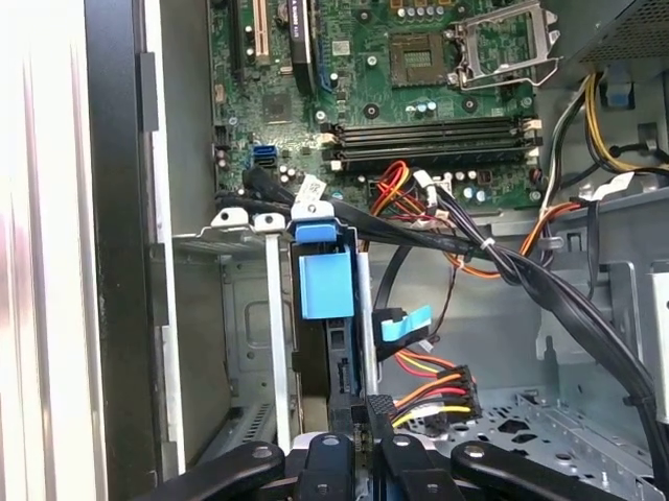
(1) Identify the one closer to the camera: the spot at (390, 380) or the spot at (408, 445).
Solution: spot at (408, 445)
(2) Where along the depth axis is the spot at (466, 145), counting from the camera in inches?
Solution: 12.1
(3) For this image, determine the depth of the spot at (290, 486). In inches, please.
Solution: 3.9
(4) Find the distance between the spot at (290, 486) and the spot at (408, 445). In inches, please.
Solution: 1.3
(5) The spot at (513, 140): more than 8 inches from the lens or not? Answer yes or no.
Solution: yes
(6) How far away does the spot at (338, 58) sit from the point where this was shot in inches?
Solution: 12.5
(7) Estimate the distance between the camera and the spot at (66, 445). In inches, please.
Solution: 12.9
